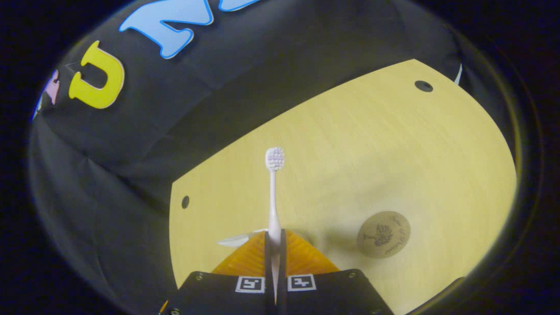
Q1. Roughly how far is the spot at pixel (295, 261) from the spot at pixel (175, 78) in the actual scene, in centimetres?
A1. 51.3 centimetres

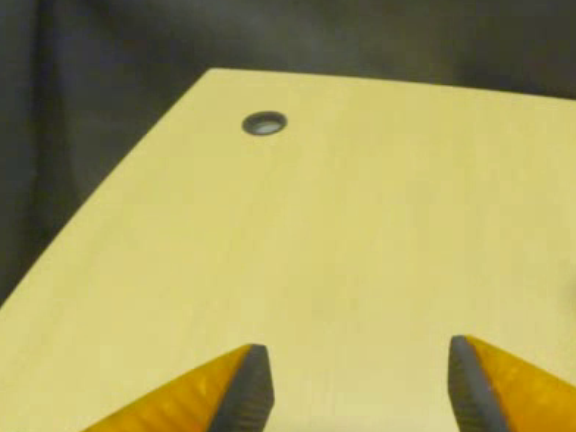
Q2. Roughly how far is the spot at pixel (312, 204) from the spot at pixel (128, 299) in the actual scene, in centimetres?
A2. 20.1 centimetres

